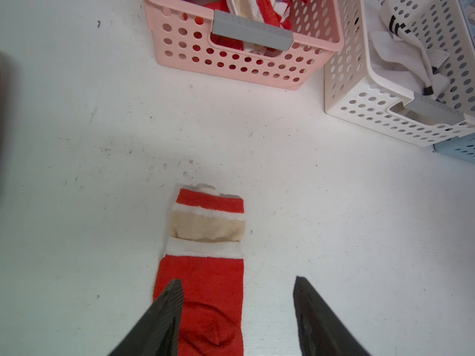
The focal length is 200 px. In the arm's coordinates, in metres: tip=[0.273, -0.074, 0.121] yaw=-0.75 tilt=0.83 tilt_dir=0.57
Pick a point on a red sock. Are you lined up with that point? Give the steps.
Red sock: pixel (204, 271)
Where the gripper would land if lowered vertically: (211, 268)
Error right in the image ~ -0.006 m
Error up in the image ~ -0.001 m
Image right, in the arm's axes = (cos(yaw), sin(yaw)) = (cos(-0.75), sin(-0.75)) = (0.732, -0.682)
Image up, in the arm's axes = (-sin(yaw), cos(yaw)) = (0.682, 0.732)
Move = error right * image right + error up * image up = -0.006 * (0.732, -0.682) + (-0.001) * (0.682, 0.732) = (-0.005, 0.003) m
Target = tip + move = (0.273, -0.074) + (-0.005, 0.003) = (0.268, -0.071) m
Distance to move = sqrt((-0.005)**2 + 0.003**2) = 0.006 m
Lined up (within 0.02 m)? 0.006 < 0.02, so yes
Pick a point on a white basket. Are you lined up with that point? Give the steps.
White basket: pixel (359, 117)
Where the gripper would land if lowered vertically: (211, 268)
Error right in the image ~ 0.201 m
Error up in the image ~ 0.183 m
Image right, in the arm's axes = (cos(yaw), sin(yaw)) = (cos(-0.75), sin(-0.75)) = (0.732, -0.682)
Image up, in the arm's axes = (-sin(yaw), cos(yaw)) = (0.682, 0.732)
Move = error right * image right + error up * image up = 0.201 * (0.732, -0.682) + 0.183 * (0.682, 0.732) = (0.272, -0.003) m
Target = tip + move = (0.273, -0.074) + (0.272, -0.003) = (0.545, -0.077) m
Distance to move = sqrt(0.272**2 + (-0.003)**2) = 0.272 m
Lined up (within 0.02 m)? 0.272 >= 0.02, so no
